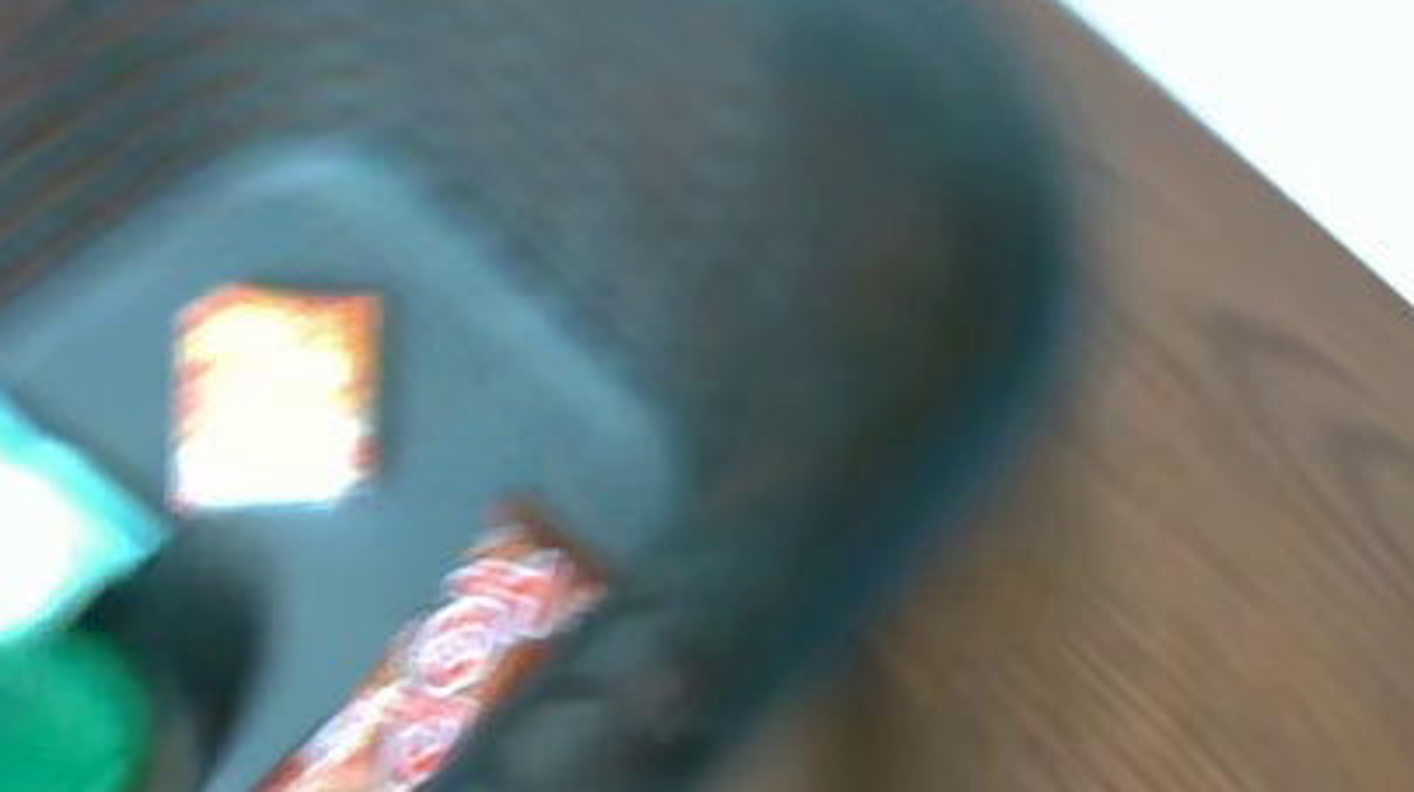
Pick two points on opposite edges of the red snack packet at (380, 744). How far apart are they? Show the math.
Actual span ≈ 3.8 cm
Edges: (344, 709), (422, 784)
Apparent span = √((422 − 344)² + (784 − 709)²) = 108 px
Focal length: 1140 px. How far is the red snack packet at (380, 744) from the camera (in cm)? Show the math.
Distance = focal length × actual span ÷ apparent span = 1140 × 3.8 ÷ 108 = 40.1 cm
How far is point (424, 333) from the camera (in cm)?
43.3
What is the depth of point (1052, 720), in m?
0.51
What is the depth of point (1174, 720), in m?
0.53
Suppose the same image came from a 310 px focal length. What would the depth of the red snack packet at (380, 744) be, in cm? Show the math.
Distance = focal length × actual span ÷ apparent span = 310 × 3.8 ÷ 108 = 10.9 cm
